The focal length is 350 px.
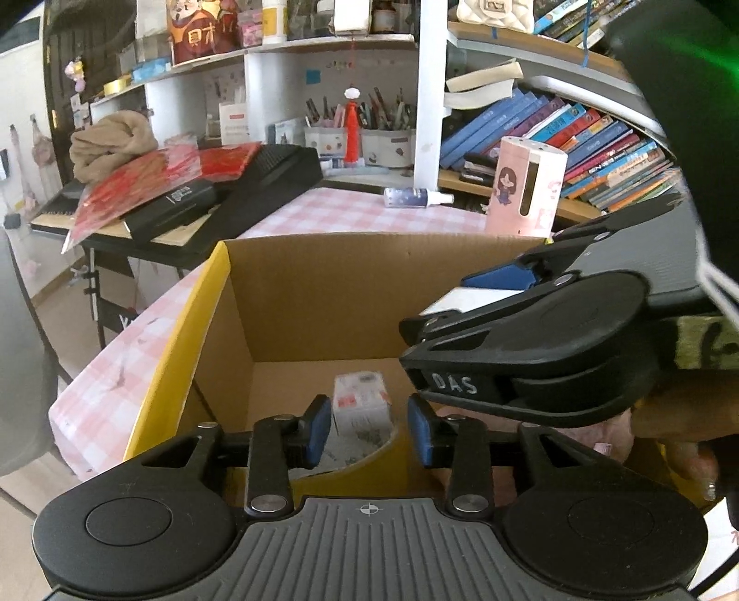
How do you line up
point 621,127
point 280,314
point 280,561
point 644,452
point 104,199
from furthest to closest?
point 104,199
point 621,127
point 280,314
point 644,452
point 280,561

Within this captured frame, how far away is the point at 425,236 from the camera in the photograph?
0.737 ft

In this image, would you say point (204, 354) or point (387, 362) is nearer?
point (204, 354)

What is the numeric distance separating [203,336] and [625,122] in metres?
0.71

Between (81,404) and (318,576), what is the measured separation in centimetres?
32.9

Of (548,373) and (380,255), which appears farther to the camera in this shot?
(380,255)

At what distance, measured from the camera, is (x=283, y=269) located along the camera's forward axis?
231mm

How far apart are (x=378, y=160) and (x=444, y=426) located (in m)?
0.73

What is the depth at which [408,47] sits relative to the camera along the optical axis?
590mm

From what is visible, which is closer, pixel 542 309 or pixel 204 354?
pixel 542 309

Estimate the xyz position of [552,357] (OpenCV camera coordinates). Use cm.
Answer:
(3.8, 0.8, 6.6)

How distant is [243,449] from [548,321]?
0.292 ft

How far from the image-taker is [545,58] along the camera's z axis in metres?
0.43

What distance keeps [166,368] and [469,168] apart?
0.58 meters

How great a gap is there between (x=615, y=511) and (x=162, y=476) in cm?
9.7

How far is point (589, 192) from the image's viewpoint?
0.54 m

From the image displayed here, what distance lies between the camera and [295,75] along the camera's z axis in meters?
0.72

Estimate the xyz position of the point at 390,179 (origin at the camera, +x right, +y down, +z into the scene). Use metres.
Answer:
(0.039, -0.288, 0.670)

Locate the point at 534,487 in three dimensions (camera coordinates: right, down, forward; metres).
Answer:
(0.035, 0.036, 0.061)

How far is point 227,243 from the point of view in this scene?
8.38 inches

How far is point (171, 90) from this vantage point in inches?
28.76

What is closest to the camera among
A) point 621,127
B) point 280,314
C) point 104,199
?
point 280,314

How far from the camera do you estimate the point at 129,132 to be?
0.69m
